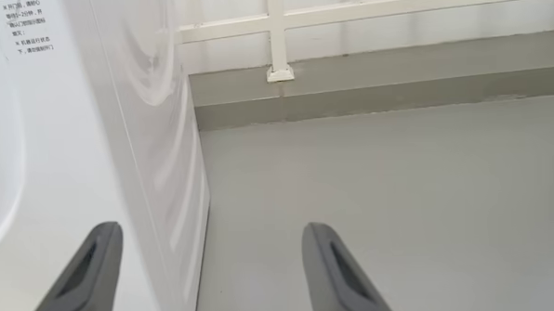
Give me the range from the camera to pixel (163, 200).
Pixel (163, 200) sits about 0.547 m away.
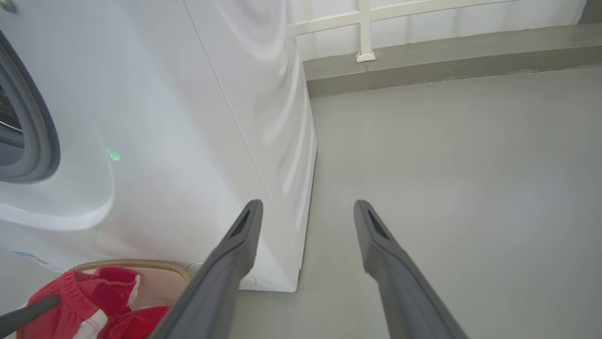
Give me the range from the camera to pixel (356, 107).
Pixel (356, 107) sits about 0.790 m away.
